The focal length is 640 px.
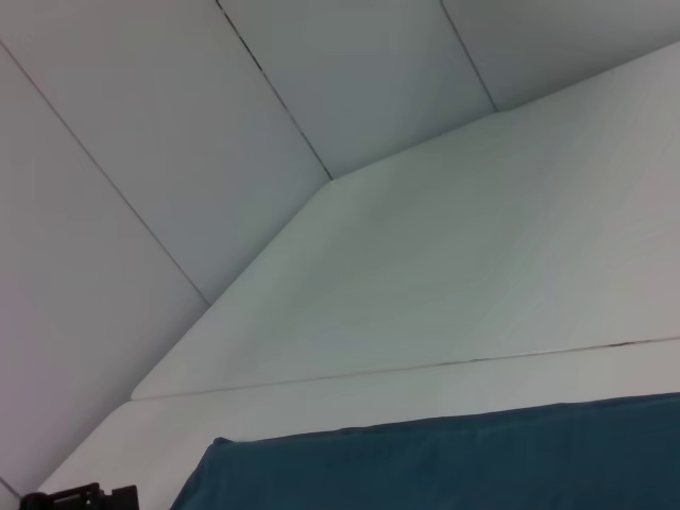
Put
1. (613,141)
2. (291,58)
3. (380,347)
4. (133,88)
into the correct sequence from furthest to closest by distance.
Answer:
(291,58) > (133,88) > (613,141) > (380,347)

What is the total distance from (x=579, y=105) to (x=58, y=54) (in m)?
0.723

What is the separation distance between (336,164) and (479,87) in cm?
34.4

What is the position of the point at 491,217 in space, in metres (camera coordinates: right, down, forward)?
(0.160, -0.045, 0.710)

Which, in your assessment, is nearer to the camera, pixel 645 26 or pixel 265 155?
pixel 645 26

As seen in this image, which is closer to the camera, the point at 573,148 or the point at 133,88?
the point at 573,148

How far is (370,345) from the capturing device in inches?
24.39

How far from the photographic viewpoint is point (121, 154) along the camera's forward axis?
3.192 ft

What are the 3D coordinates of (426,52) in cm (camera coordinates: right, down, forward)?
(12.6, -32.2, 101.3)

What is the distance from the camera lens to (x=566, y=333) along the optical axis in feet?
1.529

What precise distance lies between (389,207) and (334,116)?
309mm

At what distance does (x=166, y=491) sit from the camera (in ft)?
2.025

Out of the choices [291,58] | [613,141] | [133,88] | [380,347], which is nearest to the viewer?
[380,347]

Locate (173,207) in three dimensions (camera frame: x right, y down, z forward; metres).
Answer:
(-0.273, -0.080, 1.025)

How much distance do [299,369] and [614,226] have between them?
33.3 centimetres

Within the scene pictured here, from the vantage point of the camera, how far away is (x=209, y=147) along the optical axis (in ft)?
3.570

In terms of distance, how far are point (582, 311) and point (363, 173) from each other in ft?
2.543

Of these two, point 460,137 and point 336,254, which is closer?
point 336,254

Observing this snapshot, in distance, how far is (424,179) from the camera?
37.93 inches

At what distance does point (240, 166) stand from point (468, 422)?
2.578ft

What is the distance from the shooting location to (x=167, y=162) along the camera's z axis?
3.371 feet

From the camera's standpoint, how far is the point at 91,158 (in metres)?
0.938

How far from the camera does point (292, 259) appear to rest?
3.298 ft
